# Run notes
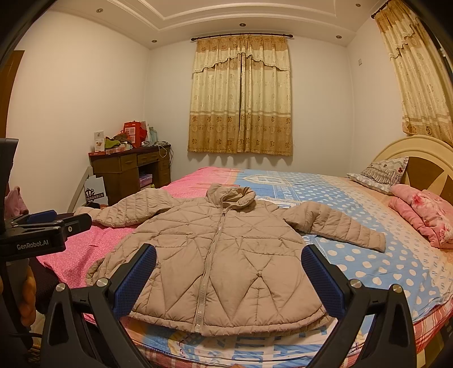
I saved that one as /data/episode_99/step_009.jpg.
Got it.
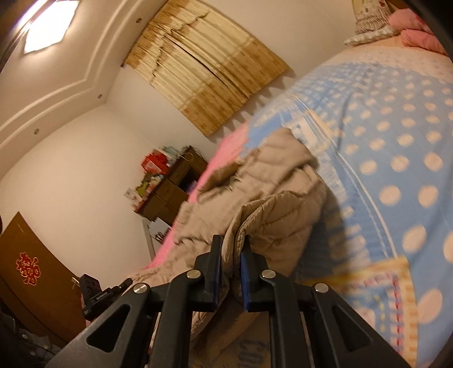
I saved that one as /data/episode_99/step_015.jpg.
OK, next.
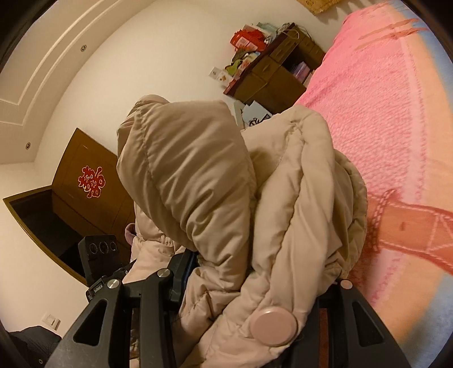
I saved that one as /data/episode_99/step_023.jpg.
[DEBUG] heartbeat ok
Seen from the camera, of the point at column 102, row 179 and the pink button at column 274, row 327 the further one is the point at column 102, row 179.
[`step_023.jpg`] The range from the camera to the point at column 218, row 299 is 0.2 feet.
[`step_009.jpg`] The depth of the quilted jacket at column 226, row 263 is 1.1 feet.
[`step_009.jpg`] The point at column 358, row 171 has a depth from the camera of 5.8 feet.
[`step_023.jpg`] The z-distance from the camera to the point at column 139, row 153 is 0.2 feet.
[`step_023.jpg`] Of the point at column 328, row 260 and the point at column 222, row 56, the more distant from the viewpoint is the point at column 222, row 56.
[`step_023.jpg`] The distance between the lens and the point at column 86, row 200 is 4.5 feet.
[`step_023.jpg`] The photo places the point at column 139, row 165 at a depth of 0.2 feet.
